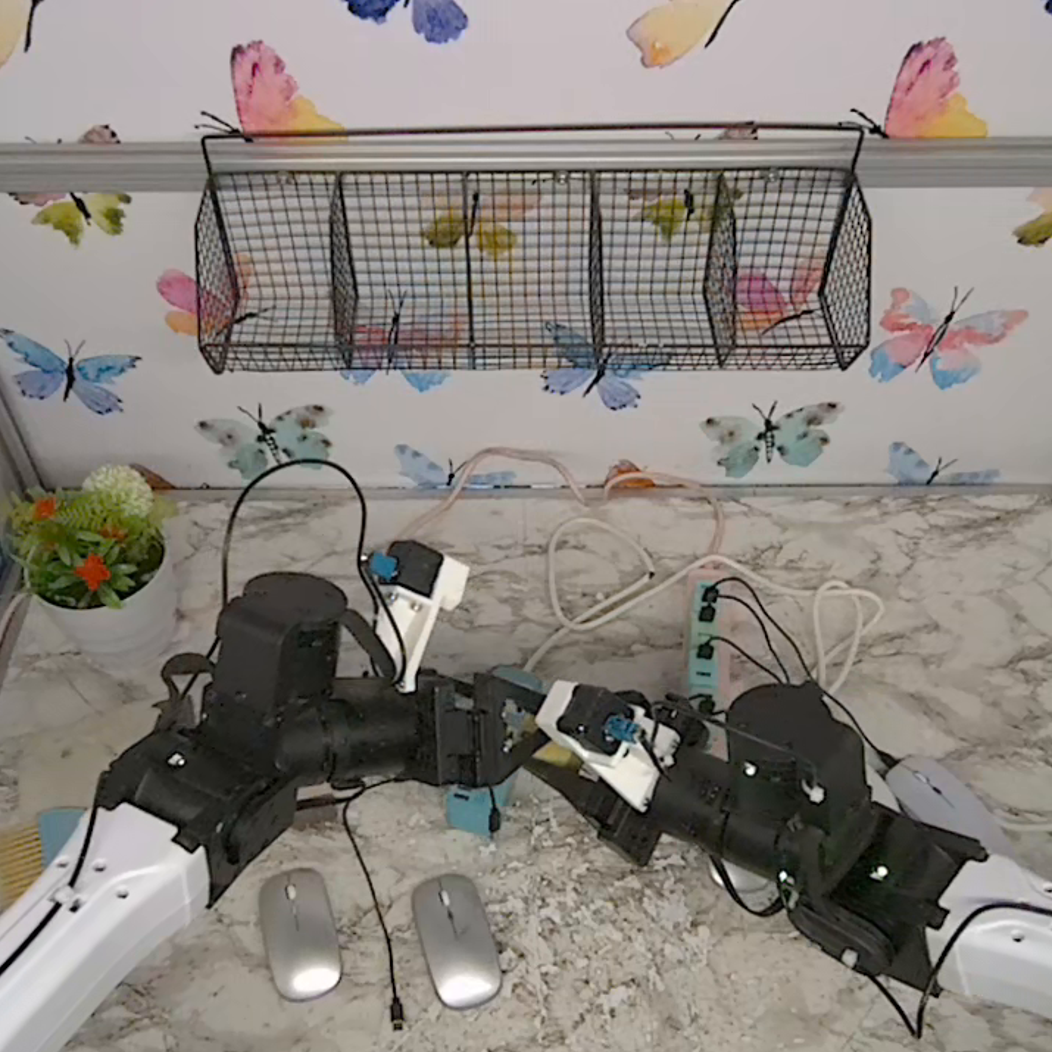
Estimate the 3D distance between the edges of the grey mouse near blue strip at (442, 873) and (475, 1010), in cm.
11.0
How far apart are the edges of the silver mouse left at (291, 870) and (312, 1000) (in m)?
0.107
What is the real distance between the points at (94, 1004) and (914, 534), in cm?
97.5
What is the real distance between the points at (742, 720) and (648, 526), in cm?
62.9
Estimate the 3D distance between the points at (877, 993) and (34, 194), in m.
1.000
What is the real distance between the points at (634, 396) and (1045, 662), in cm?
49.2
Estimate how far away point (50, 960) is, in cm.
47.8
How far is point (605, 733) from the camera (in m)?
0.622
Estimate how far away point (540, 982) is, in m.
0.891
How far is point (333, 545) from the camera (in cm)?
119.4
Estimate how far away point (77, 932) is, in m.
0.490
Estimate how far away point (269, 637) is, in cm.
57.1
